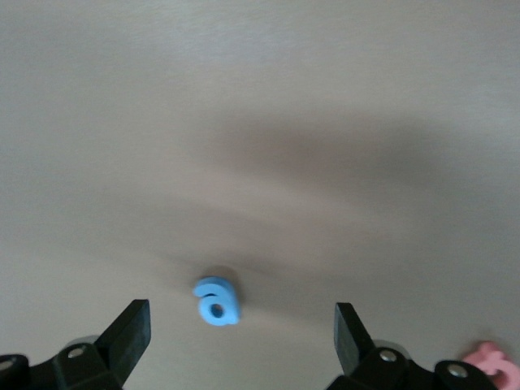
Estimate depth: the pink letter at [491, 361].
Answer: 19.2 cm.
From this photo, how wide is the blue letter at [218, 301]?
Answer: 2.6 cm.
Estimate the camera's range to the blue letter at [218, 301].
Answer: 20.2 cm.
